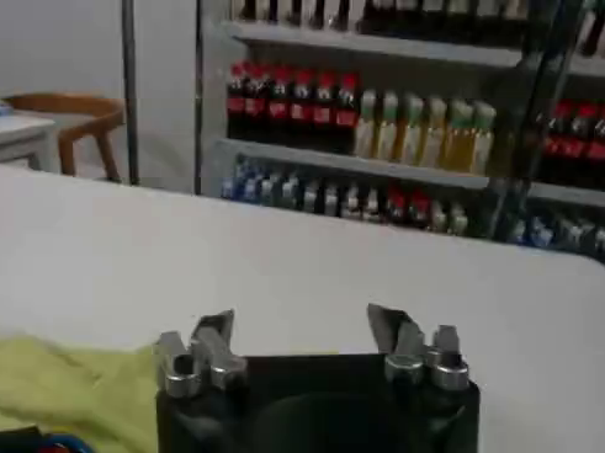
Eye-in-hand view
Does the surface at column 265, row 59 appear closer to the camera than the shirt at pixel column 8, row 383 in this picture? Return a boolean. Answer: False
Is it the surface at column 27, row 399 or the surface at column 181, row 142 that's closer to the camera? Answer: The surface at column 27, row 399.
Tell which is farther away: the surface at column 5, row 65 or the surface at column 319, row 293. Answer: The surface at column 5, row 65.
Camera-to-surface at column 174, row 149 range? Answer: ~203 centimeters.
